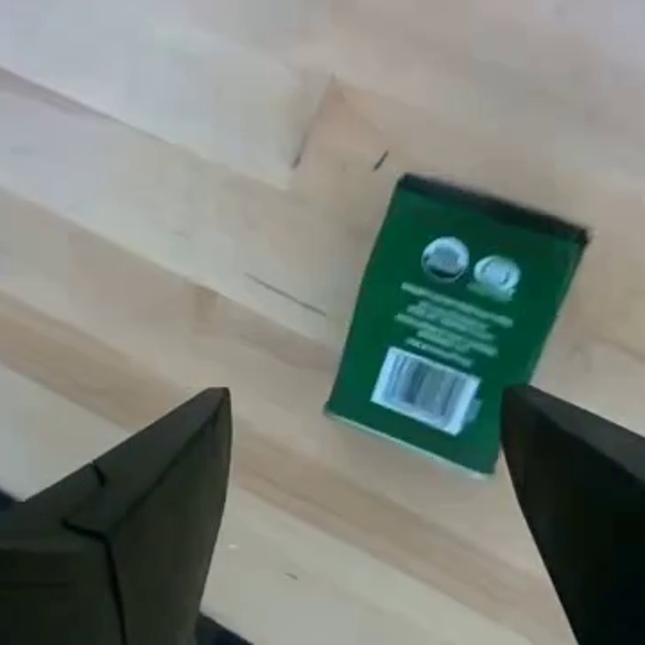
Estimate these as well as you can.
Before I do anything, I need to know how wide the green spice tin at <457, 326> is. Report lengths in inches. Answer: 2.3 inches
